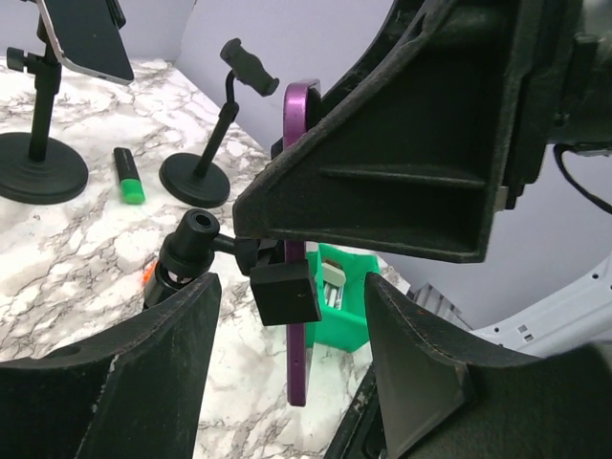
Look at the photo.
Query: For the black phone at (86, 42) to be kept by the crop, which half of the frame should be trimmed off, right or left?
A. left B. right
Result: B. right
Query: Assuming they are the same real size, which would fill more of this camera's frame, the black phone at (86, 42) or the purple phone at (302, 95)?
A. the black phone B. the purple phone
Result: B. the purple phone
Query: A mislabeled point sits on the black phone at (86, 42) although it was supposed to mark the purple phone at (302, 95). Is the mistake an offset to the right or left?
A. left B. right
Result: A. left
